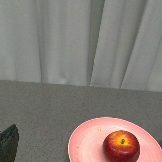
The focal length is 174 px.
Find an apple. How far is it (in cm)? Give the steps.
Pixel: (120, 148)
Opposite edges: (105, 157), (137, 140)
Size in pixels = √((137 - 105)² + (157 - 140)²) = 36 px
Real size ≈ 7.9 cm
Depth = focal length × real size / size in pixels = 174 × 7.9 / 36 = 38.2 cm
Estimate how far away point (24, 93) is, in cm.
65.0
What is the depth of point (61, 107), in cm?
59.0
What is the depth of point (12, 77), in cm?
72.8
